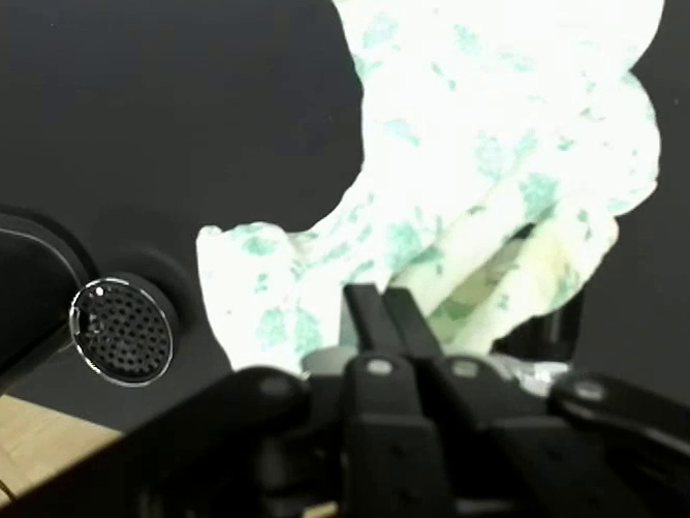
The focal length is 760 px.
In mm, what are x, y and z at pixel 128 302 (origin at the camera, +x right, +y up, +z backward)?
(-161, -32, -547)

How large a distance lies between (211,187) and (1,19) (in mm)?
196

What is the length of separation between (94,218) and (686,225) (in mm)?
401

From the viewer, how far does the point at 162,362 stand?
0.558m

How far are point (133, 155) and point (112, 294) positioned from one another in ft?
0.342

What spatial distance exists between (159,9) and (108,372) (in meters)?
0.276

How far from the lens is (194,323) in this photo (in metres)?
0.577

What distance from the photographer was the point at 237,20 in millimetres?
484

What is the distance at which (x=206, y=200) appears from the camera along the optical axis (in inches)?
21.15

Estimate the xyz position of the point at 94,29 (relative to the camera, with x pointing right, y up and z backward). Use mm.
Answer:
(-174, 160, -508)

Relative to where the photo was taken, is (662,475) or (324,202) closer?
(662,475)

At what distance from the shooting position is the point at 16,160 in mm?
563

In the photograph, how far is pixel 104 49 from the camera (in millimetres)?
511

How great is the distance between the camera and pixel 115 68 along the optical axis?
0.515 m

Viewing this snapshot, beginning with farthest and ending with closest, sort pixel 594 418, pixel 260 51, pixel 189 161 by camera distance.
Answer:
pixel 189 161
pixel 260 51
pixel 594 418

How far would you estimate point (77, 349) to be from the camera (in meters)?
0.603

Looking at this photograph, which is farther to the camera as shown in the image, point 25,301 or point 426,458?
point 25,301

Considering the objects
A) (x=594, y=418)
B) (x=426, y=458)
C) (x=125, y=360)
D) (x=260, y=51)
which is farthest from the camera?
(x=125, y=360)

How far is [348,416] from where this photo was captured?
0.365 ft

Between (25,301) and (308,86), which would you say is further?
(25,301)

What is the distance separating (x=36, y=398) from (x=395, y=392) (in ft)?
1.976

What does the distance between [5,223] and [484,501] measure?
55.4 cm

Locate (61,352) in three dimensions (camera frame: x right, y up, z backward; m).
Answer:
(-0.237, -0.078, -0.610)
